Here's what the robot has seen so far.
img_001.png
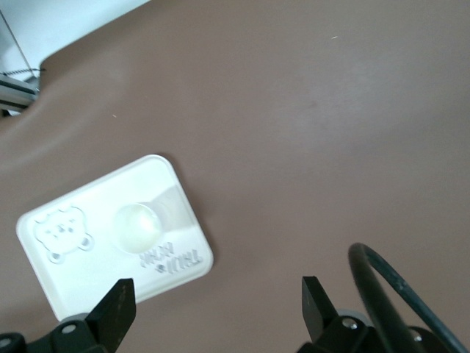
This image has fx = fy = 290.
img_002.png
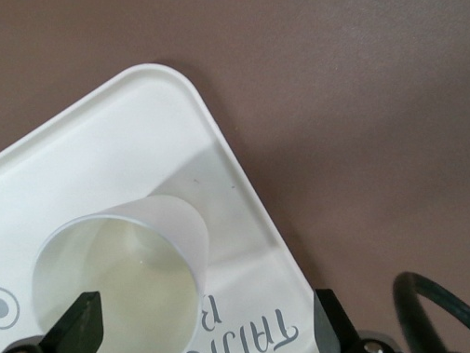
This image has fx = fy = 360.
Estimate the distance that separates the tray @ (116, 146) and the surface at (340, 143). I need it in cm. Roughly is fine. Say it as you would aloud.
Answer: fourteen centimetres
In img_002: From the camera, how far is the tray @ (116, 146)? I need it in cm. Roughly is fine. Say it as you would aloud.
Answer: twenty-three centimetres
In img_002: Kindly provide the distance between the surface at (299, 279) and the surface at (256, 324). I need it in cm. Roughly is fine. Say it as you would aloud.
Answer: four centimetres
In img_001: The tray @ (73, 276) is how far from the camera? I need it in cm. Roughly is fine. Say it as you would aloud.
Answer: fifty-one centimetres
